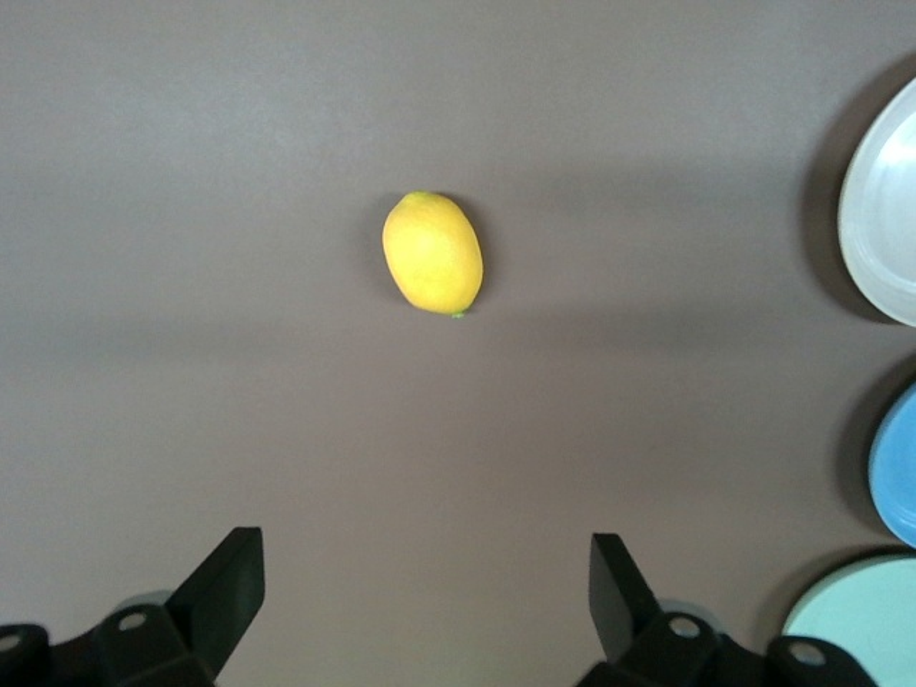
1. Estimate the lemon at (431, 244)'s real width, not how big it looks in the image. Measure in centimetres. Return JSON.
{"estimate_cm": 6.1}
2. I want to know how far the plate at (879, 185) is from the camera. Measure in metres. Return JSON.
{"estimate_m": 0.385}
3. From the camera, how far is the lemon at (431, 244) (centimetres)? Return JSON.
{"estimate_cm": 35.2}
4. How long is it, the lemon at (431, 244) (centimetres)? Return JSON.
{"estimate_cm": 8.7}
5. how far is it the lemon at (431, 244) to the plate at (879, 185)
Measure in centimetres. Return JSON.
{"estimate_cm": 31.7}
